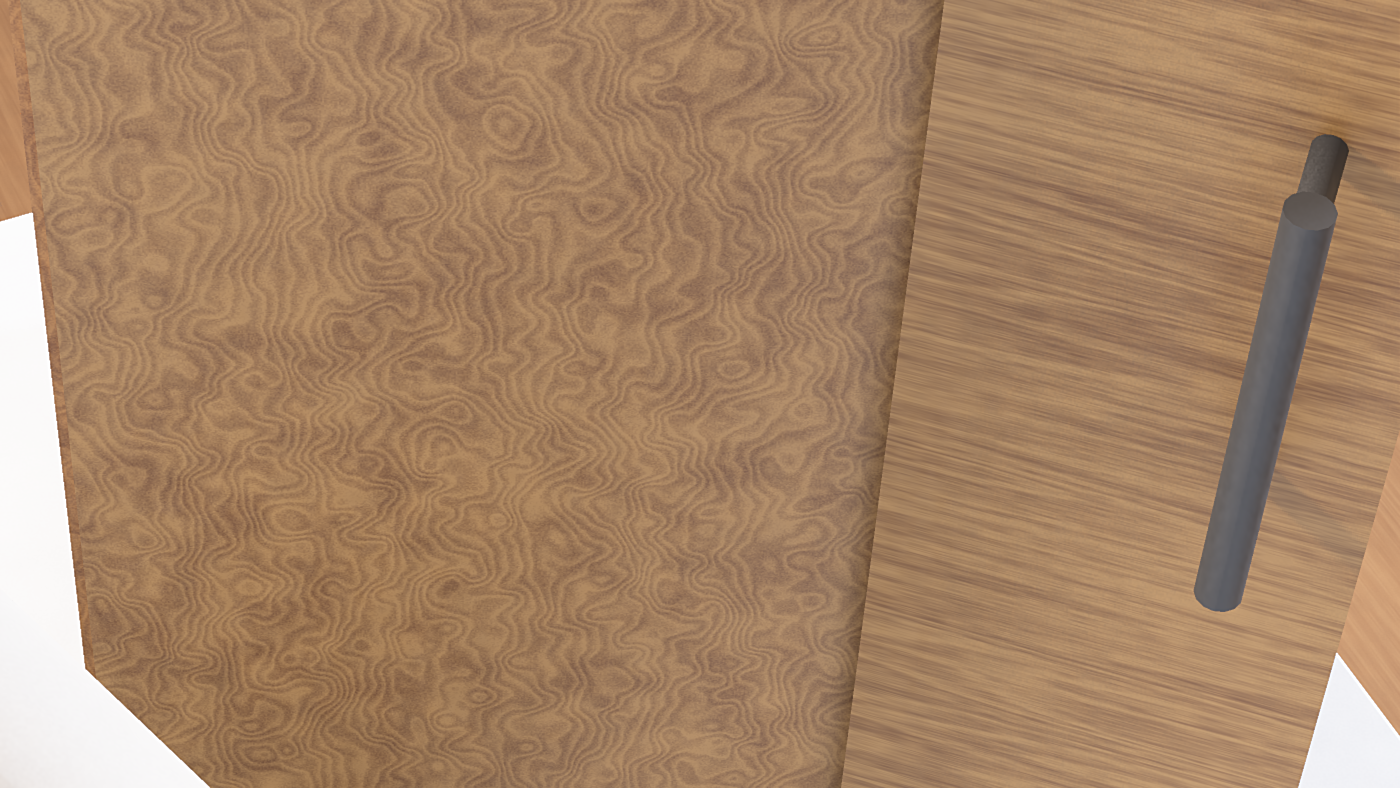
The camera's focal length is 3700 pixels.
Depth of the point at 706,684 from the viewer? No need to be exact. Approximately 37 inches.
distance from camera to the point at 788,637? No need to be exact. Approximately 36 inches.
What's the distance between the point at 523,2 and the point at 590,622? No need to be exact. Approximately 8 inches.
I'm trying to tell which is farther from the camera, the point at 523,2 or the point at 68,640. The point at 68,640.
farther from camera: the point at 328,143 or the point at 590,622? The point at 590,622.
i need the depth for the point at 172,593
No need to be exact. Approximately 35 inches.
